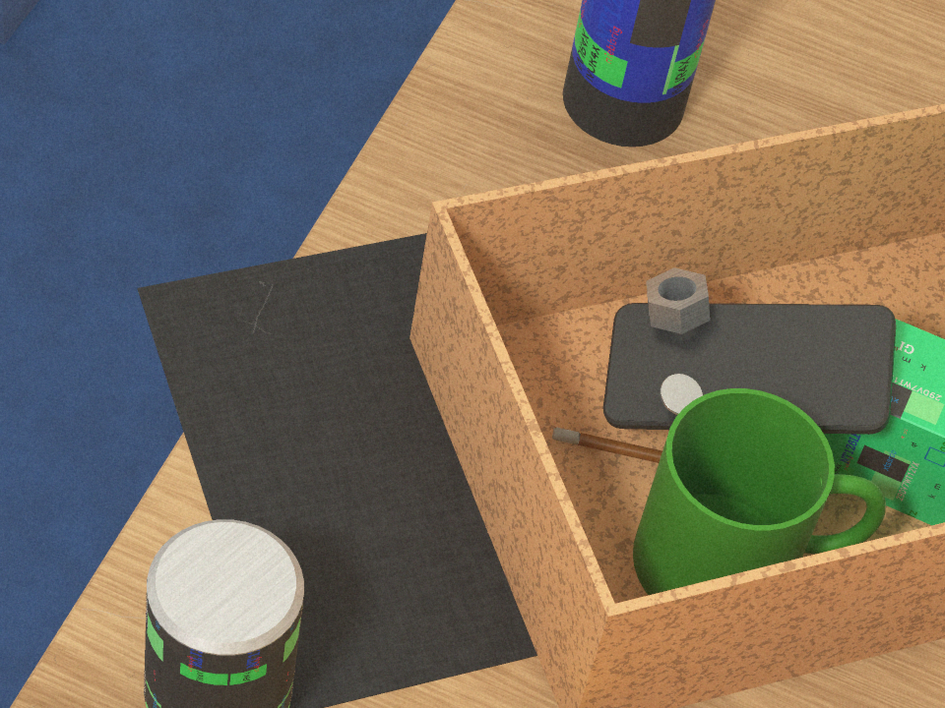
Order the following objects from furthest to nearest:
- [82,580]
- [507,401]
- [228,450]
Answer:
[82,580] > [228,450] > [507,401]

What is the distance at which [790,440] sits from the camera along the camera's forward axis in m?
1.29

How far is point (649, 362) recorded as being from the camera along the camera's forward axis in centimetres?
134.3

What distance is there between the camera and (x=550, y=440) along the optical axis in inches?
53.95

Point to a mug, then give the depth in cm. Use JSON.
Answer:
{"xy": [745, 482], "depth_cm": 134.1}

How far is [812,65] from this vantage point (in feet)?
5.15

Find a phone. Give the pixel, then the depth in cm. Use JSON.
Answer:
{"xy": [761, 355], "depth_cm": 132.8}

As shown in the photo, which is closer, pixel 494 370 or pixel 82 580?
pixel 494 370

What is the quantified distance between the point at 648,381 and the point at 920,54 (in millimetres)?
376

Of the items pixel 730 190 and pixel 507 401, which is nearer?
pixel 507 401

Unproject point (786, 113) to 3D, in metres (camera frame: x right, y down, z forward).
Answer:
(0.194, -0.149, 1.543)

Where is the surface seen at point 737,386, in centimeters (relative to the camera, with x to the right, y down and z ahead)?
(14.1, 1.8, 132.3)

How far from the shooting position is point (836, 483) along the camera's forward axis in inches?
50.01

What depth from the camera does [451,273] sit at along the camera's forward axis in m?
1.30

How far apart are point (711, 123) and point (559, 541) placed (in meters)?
0.40

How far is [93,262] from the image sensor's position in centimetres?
254.1

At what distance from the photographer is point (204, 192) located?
102.85 inches

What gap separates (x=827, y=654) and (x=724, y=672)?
2.45 inches

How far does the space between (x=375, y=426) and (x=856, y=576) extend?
288 mm
